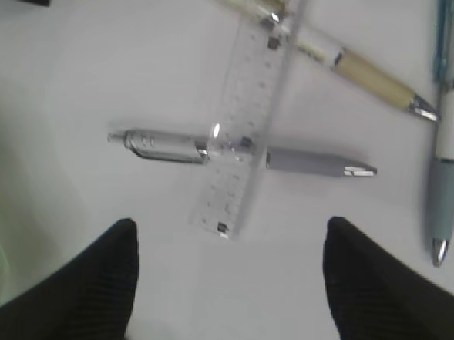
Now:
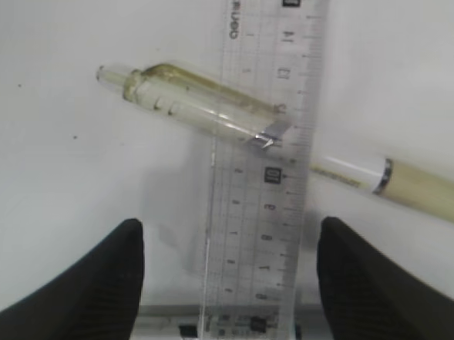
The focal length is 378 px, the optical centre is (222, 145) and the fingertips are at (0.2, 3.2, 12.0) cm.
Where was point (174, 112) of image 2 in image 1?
out of view
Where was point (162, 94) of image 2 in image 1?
out of view
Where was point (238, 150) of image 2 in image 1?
[255, 27]
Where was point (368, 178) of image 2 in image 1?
[328, 56]
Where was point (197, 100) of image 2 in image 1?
out of view
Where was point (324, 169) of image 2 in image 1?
[304, 47]
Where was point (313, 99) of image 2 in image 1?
out of view
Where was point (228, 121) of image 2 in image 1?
[253, 3]
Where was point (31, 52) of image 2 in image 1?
out of view
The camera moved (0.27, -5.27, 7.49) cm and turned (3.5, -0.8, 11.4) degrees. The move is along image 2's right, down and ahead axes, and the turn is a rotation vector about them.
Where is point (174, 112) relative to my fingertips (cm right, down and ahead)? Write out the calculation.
In image 1: out of view, so can't triangulate
Depth ≈ 12.1 cm
Right of the camera = (x - centre x) * depth / focal length = (174 - 222) * 12.1 / 378 = -1.5 cm
Down from the camera = (y - centre y) * depth / focal length = (112 - 145) * 12.1 / 378 = -1.1 cm
From the fingertips = (right, down, depth) - fingertips = (-1.5, -1.1, 12.1) - (0.2, 3.2, 12.0) = (-1.7, -4.3, 0.1) cm
Would the fingertips close on that exact spot? no
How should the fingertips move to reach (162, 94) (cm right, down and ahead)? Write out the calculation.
In image 1: out of view, so can't triangulate
Depth ≈ 12.0 cm
Right of the camera = (x - centre x) * depth / focal length = (162 - 222) * 12.0 / 378 = -1.9 cm
Down from the camera = (y - centre y) * depth / focal length = (94 - 145) * 12.0 / 378 = -1.6 cm
From the fingertips = (right, down, depth) - fingertips = (-1.9, -1.6, 12.0) - (0.2, 3.2, 12.0) = (-2.1, -4.8, 0.0) cm
Would the fingertips close on that exact spot? no
